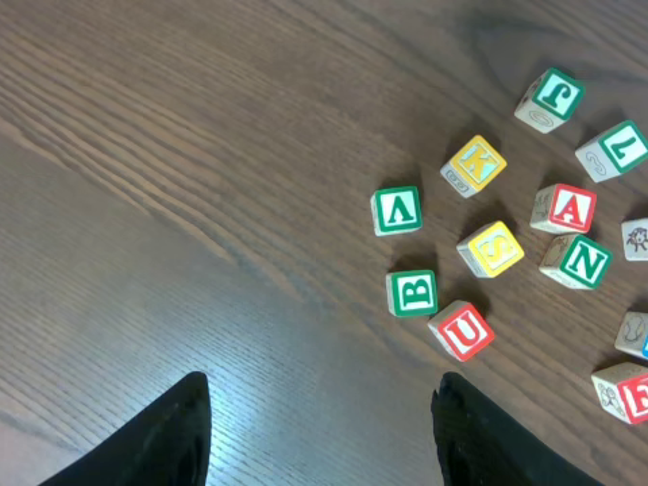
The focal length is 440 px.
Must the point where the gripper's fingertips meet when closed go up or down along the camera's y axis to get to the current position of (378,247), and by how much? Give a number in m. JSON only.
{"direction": "up", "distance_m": 0.030}

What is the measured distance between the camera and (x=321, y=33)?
34.9 centimetres

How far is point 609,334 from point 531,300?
0.064 m

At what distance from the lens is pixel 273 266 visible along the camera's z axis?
0.337 m

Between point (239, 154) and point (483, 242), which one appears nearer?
point (483, 242)

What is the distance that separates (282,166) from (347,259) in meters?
0.088

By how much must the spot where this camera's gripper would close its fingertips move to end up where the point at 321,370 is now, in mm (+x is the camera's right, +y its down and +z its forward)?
(0, 62, 236)

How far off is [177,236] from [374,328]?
0.548 ft

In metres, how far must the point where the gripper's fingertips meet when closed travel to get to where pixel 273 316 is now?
0.243

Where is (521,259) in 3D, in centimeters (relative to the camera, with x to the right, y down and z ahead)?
(15.1, 1.3, 33.5)

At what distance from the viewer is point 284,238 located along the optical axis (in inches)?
13.31

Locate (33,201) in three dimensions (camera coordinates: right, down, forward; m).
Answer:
(-0.231, -0.033, 0.342)

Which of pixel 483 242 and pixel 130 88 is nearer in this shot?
pixel 483 242

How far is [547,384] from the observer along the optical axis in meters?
0.328

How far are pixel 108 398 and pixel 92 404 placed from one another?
0.044 ft

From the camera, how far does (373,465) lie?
1.069 feet

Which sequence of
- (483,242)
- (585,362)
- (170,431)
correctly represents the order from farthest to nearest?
(585,362) > (483,242) > (170,431)

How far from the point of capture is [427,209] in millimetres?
338

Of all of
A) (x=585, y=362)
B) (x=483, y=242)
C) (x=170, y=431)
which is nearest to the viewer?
(x=170, y=431)

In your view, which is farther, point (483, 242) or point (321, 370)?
point (321, 370)

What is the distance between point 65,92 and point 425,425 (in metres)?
0.385

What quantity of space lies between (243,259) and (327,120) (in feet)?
0.415

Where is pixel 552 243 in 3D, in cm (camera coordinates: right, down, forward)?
(17.3, 0.1, 33.3)

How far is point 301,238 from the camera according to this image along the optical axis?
0.338m

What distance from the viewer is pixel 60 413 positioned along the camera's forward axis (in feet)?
1.086

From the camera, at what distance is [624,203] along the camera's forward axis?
337mm

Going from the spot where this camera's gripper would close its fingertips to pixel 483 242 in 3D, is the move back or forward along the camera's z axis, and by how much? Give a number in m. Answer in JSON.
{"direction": "forward", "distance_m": 0.211}
